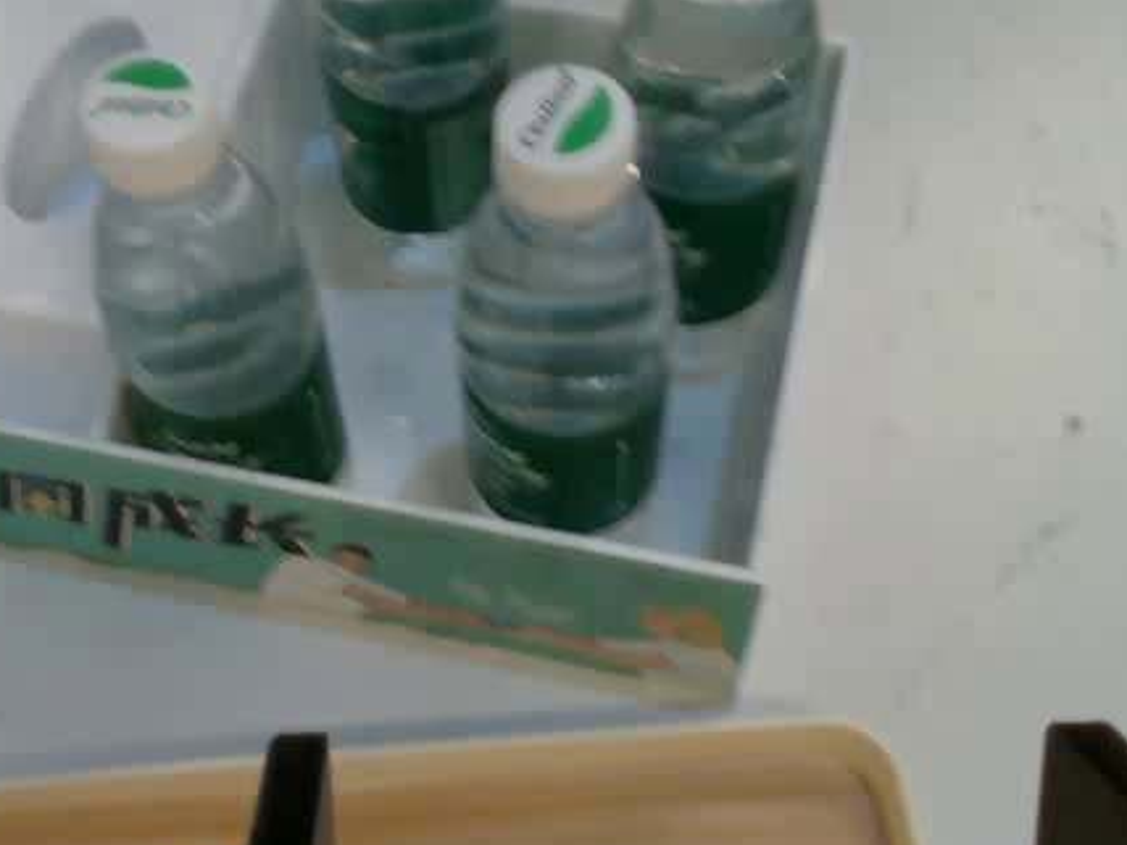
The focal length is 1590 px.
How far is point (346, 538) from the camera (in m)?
0.47
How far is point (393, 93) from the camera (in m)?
0.49
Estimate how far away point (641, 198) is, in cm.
38.5
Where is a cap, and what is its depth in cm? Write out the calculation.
Location: (562, 117)
Edge pixels: (566, 64), (566, 219)
Size in the image = 219 - 64 = 155 px
Real size: about 3.5 cm
Depth = focal length * real size / size in the image = 1590 * 3.5 / 155 = 35.9 cm
